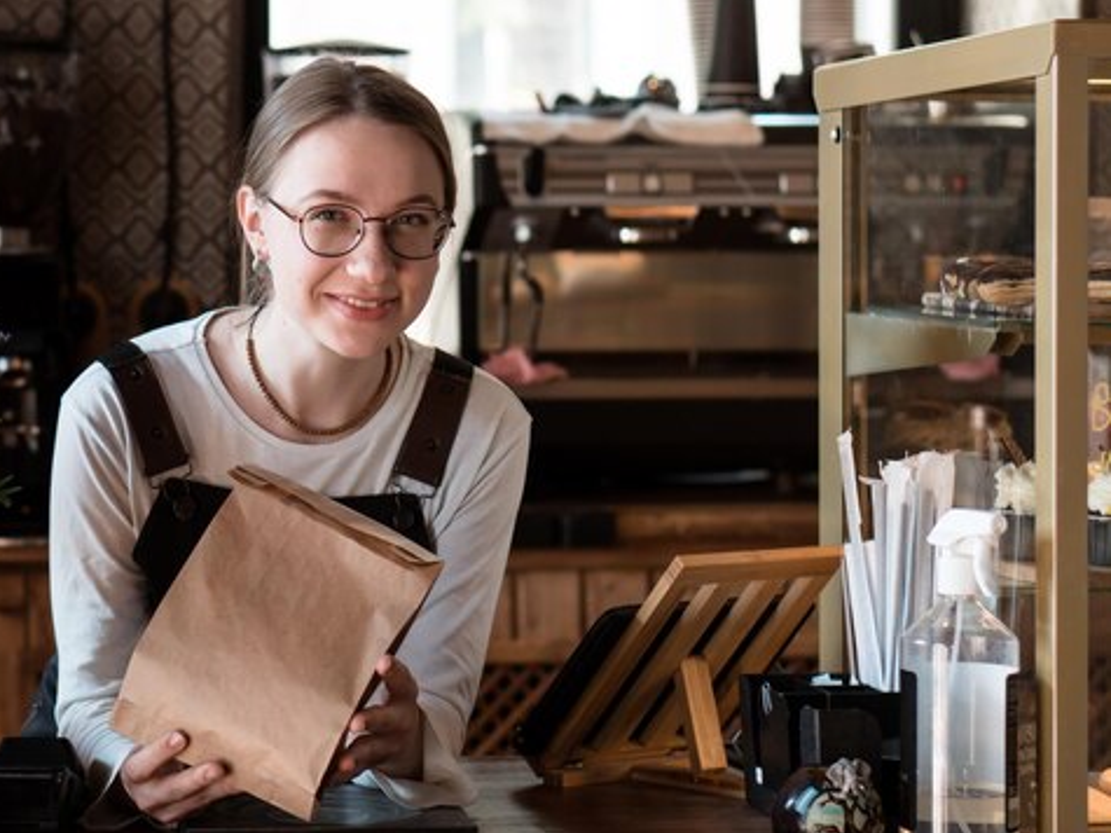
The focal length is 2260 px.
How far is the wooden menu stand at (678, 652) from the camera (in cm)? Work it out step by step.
Edge pixels: (530, 767), (838, 548)
Actual span ≈ 33.2 cm
Span in the image = √((838 - 530)² + (767 - 548)²) = 378 px
Depth = focal length · actual span / span in the image = 2260 · 33.2 / 378 = 198.5 cm
